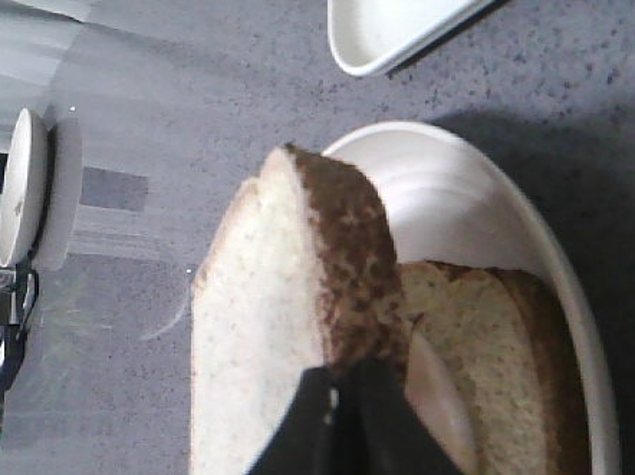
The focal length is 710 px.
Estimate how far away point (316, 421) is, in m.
0.09
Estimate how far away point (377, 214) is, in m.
0.13
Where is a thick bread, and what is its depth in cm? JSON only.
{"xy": [296, 284], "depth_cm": 13.3}
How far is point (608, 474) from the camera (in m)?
0.14
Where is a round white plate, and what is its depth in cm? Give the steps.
Position in the image: (29, 134)
Edge pixels: (13, 264), (34, 112)
Size in pixels = sqrt((34 - 13)^2 + (264 - 112)^2) = 153 px
Physical size: about 20.2 cm
Distance from the camera = focal length * physical size / size in pixels = 710 * 20.2 / 153 = 93.7 cm
